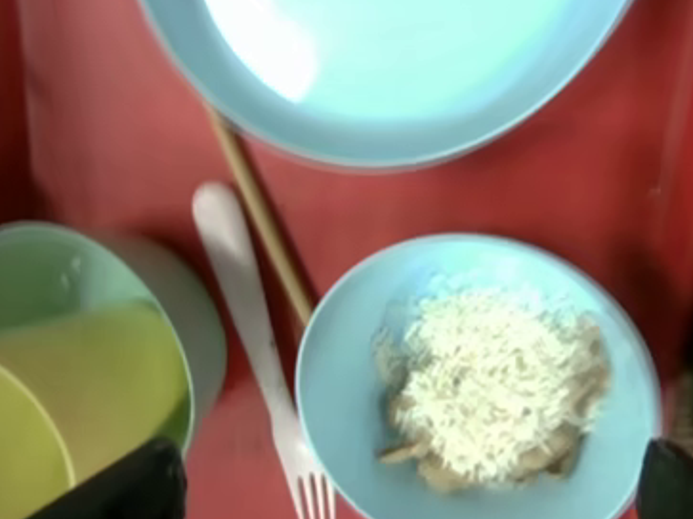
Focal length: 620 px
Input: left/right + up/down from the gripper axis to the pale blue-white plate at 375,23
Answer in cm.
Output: left 1.4 cm; up 5.0 cm
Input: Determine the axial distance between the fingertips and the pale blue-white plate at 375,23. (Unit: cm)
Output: 16.3 cm
